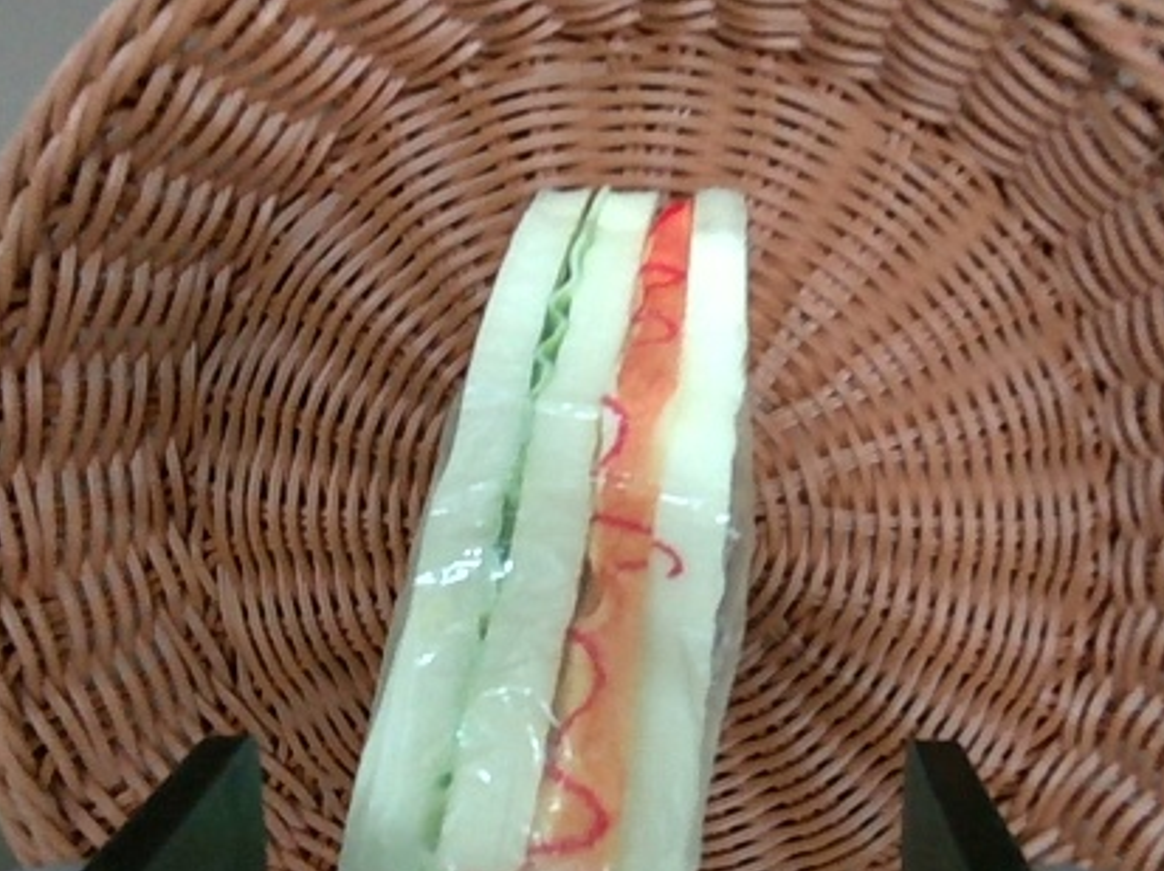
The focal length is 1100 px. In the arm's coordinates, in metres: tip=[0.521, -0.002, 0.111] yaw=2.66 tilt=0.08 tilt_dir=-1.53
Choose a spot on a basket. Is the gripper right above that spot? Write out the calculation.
Basket: pixel (1075, 446)
Spot straight below the gripper: (591, 756)
Gap right in the picture ≈ 0.102 m
Gap up in the picture ≈ 0.034 m
Picture right, in the arm's axes = (cos(yaw), sin(yaw)) = (cos(2.66), sin(2.66)) = (-0.886, 0.463)
Picture up, in the arm's axes = (-sin(yaw), cos(yaw)) = (-0.463, -0.886)
Move = gap right * picture right + gap up * picture up = 0.102 * (-0.886, 0.463) + 0.034 * (-0.463, -0.886) = (-0.106, 0.017) m
Target = tip + move = (0.521, -0.002) + (-0.106, 0.017) = (0.415, 0.015) m
Distance to move = sqrt((-0.106)^2 + 0.017^2) = 0.107 m
Lined up (within 0.02 m)? 0.107 >= 0.02, so no
